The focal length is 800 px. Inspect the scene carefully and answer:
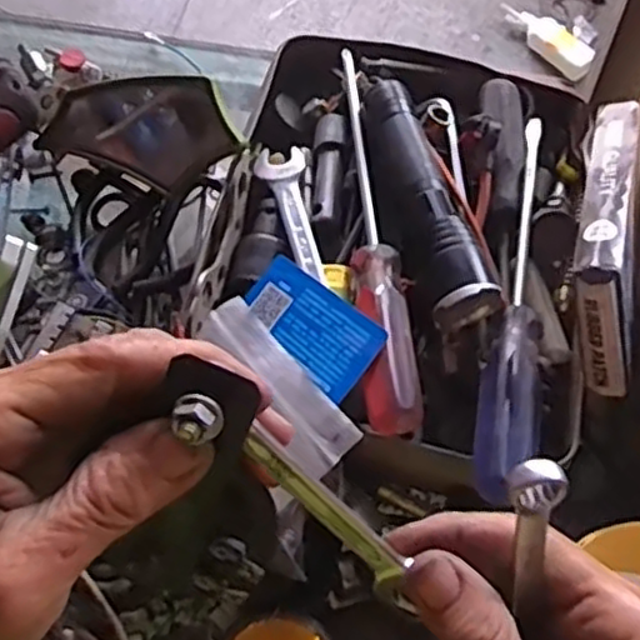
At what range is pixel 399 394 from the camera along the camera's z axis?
1.151 ft

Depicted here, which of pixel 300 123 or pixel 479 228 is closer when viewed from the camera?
pixel 479 228

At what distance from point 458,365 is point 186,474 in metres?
0.213

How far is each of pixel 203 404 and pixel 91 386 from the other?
0.106ft

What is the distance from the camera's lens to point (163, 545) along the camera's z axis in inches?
9.25

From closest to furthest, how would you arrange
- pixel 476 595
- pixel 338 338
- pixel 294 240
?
pixel 476 595
pixel 338 338
pixel 294 240

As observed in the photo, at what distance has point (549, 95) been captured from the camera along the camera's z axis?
0.478 m

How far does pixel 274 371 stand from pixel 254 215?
14.4 cm

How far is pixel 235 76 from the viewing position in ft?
1.820

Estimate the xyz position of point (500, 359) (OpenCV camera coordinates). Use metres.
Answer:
(0.082, 0.018, 0.361)

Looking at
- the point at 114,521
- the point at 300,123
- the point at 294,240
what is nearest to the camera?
the point at 114,521

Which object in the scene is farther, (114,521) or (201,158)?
(201,158)

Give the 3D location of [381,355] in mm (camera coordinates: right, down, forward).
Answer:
(28, 16, 363)

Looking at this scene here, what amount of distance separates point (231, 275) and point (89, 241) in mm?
92

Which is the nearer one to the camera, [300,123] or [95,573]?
[95,573]

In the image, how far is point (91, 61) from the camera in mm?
550

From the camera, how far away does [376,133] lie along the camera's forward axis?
1.423ft

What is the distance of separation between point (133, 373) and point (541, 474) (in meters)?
0.115

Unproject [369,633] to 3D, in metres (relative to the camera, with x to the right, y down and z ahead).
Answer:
(0.023, 0.148, 0.378)

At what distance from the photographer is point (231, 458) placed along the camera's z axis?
0.218 meters

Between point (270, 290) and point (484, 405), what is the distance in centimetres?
12.5

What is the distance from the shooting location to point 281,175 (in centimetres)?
45.4

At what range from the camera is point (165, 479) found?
0.211 meters
